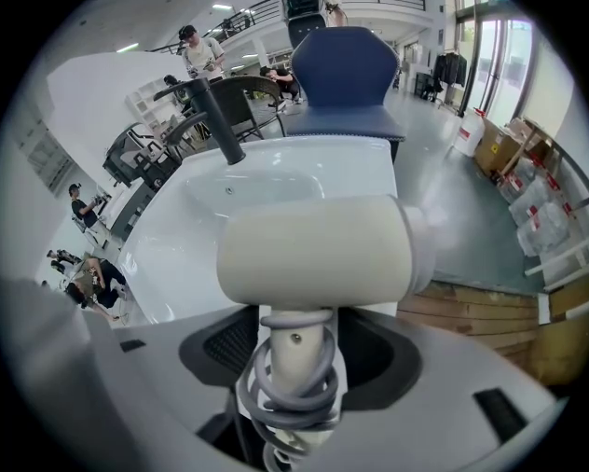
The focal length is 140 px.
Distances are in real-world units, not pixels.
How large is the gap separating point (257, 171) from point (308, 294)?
24.6 centimetres

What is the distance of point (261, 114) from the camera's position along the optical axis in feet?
2.663

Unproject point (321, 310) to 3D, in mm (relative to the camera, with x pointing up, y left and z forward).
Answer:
(-39, -14, 68)

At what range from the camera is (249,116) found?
24.94 inches

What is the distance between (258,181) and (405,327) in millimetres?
273

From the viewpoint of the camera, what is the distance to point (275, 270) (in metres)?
0.062

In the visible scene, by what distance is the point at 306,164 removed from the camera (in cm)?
22.0

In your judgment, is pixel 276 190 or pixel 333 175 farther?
pixel 276 190

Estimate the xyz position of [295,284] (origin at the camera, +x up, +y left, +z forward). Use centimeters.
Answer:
(-2.2, -0.1, 6.1)

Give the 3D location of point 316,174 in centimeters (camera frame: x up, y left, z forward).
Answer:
(9.4, -3.3, 20.4)

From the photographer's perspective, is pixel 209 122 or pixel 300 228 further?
pixel 209 122

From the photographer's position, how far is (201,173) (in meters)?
0.305

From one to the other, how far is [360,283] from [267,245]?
4.4cm

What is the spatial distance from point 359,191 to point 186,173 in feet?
1.482

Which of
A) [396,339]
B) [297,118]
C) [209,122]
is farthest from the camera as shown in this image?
[297,118]

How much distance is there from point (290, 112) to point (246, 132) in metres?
1.548

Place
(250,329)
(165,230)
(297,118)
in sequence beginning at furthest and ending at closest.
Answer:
(297,118) → (165,230) → (250,329)

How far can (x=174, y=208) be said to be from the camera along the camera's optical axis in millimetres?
320

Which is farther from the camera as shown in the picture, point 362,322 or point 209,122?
point 209,122

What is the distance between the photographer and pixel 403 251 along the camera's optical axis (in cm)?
4.8

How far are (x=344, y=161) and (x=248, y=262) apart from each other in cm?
21.6

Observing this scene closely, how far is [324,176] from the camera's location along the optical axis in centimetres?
19.8

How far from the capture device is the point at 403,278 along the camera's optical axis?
1.95 inches
